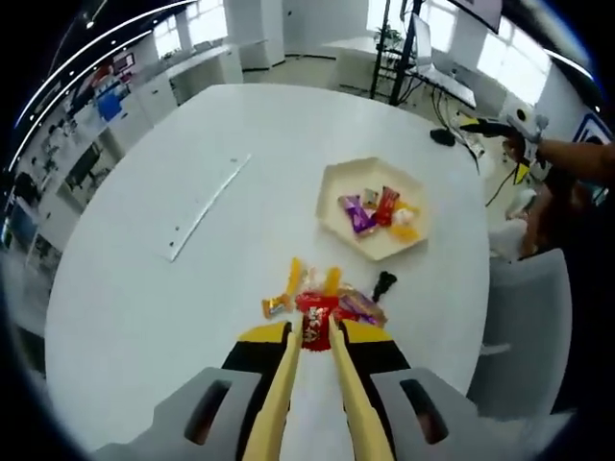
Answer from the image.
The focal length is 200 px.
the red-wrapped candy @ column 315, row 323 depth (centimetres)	12
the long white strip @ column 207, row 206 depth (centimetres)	36
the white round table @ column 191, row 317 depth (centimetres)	26
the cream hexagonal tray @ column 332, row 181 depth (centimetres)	37
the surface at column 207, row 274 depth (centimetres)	30
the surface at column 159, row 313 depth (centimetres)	26
